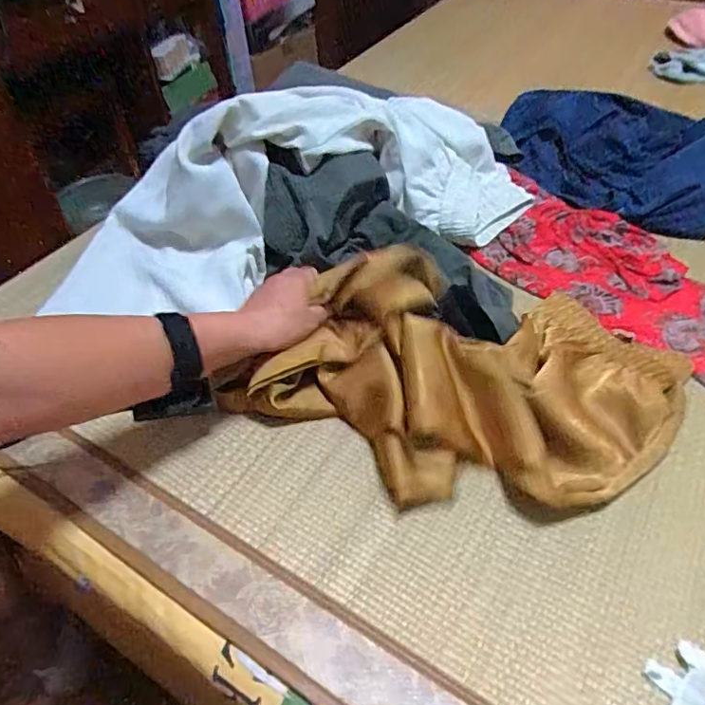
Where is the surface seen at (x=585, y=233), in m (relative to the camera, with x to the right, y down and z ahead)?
(0.295, -0.151, 0.683)

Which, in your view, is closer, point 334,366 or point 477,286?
point 334,366

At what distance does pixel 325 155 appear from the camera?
63.2cm

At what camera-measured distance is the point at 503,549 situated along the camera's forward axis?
0.45 meters

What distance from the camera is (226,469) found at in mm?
504

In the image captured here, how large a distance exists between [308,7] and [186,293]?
63.23 inches

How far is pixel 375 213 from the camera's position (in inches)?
26.17

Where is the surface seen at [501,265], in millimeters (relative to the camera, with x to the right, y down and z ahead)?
(189, -111, 685)

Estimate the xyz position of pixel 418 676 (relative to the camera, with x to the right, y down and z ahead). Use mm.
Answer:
(47, 229, 388)

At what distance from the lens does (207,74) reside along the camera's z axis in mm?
1563

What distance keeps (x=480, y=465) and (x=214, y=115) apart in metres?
0.50

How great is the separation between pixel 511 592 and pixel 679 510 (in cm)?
16.2

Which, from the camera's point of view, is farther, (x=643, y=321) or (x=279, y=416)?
(x=643, y=321)

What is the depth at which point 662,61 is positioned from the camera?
107.5 centimetres

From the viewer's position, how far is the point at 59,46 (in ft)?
3.85

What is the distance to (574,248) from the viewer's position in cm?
67.9

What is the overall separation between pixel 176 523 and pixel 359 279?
0.29 meters

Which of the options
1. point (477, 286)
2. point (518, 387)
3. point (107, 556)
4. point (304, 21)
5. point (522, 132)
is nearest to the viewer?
point (107, 556)

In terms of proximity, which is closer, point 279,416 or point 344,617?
point 344,617

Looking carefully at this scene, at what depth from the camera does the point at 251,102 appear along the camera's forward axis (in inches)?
25.17

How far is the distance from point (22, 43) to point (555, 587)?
140.0cm

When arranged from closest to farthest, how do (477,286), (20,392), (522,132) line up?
(20,392), (477,286), (522,132)

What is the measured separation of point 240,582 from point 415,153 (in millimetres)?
543
